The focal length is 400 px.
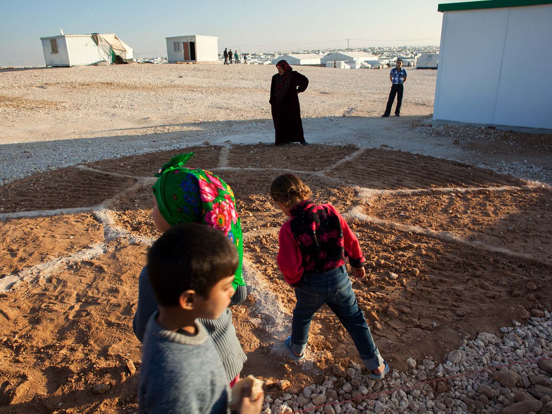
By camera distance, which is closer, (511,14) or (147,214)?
(147,214)

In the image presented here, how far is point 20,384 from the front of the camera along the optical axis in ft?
8.13

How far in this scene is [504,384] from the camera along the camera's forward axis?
241 centimetres

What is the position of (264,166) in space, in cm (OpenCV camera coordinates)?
(-21, -71, 706)

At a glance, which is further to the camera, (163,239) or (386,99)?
(386,99)

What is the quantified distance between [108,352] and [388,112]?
37.3ft

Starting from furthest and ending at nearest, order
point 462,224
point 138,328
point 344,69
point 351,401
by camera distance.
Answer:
point 344,69, point 462,224, point 351,401, point 138,328

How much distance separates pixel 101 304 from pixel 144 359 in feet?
8.21

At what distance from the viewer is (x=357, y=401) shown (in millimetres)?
2385

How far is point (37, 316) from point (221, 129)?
7934 millimetres

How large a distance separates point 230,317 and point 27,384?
1672mm

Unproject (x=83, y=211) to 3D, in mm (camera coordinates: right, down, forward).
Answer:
(-2516, 57, 5222)

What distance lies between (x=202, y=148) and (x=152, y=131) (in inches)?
110

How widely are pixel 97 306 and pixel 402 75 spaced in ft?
35.6

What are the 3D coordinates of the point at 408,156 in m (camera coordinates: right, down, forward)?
(2.55, -0.96, 7.73)

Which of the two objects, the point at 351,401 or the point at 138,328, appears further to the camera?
the point at 351,401

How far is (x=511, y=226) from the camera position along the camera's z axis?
4.72 meters

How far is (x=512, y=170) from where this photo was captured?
7.04 m

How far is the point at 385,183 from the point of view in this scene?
6.30 metres

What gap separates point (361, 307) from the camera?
3.27 m

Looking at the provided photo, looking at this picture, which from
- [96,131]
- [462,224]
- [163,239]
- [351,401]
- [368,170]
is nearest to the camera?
[163,239]

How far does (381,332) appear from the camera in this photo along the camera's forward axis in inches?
118

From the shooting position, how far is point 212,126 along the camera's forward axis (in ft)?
35.8
